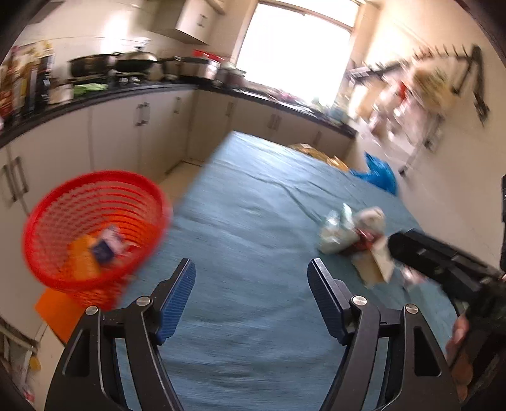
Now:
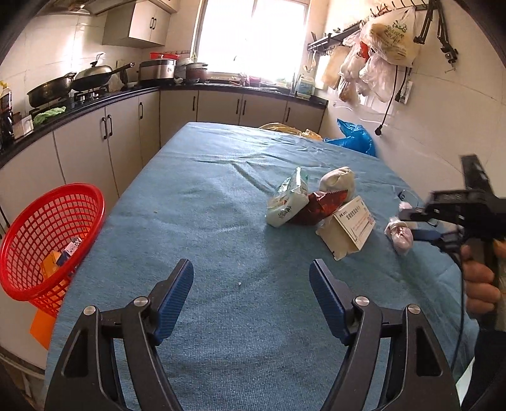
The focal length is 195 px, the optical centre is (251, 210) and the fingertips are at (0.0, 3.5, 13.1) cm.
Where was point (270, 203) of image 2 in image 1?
[321, 232]
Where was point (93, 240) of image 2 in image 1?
[161, 240]
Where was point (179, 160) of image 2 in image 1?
[236, 173]
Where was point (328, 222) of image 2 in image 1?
[364, 255]
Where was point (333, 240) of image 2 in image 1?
[365, 271]
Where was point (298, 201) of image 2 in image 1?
[350, 236]
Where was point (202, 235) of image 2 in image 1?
[268, 252]
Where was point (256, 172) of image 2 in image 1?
[304, 199]
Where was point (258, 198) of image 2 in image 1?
[309, 225]
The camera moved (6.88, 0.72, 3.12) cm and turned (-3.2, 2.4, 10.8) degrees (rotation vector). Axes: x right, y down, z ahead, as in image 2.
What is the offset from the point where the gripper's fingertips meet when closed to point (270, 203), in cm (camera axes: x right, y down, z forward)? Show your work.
In image 1: (321, 232)
Lens distortion: too large to triangulate
Estimated depth ≈ 23.2 cm
Right of the camera = (x - centre x) × depth / focal length = (270 - 251) × 23.2 / 195 = 2.3 cm
Down from the camera = (y - centre y) × depth / focal length = (203 - 210) × 23.2 / 195 = -0.8 cm
From the fingertips = (right, down, depth) - fingertips = (2.3, -0.8, 23.2) - (0.0, 3.5, 13.1) = (2.3, -4.3, 10.1) cm
Would closing now pinch that exact spot? no
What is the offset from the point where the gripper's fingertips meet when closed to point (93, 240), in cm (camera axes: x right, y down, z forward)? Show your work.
In image 1: (161, 240)
Lens distortion: too large to triangulate
Estimated depth ≈ 14.8 cm
Right of the camera ≈ -16.2 cm
Down from the camera ≈ 3.1 cm
From the fingertips = (right, down, depth) - fingertips = (-16.2, 3.1, 14.8) - (0.0, 3.5, 13.1) = (-16.2, -0.4, 1.7) cm
Would closing now pinch that exact spot? no
